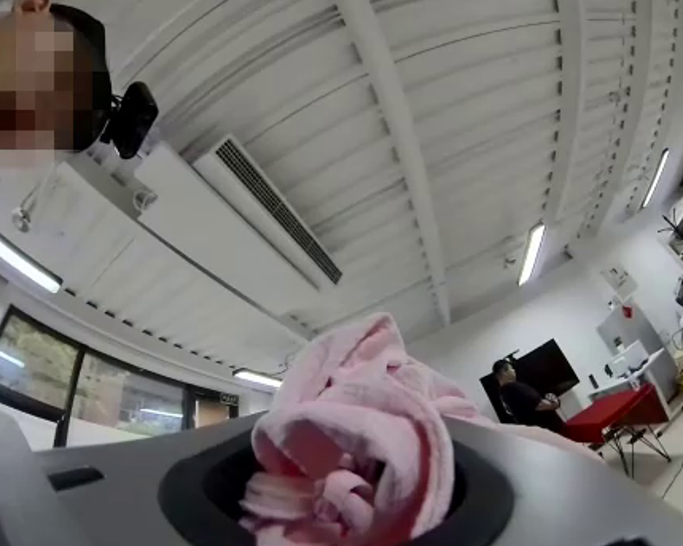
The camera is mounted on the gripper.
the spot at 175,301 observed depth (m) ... 2.2
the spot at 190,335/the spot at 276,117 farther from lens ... spot at 190,335
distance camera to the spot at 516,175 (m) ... 2.1
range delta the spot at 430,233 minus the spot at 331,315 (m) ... -0.9
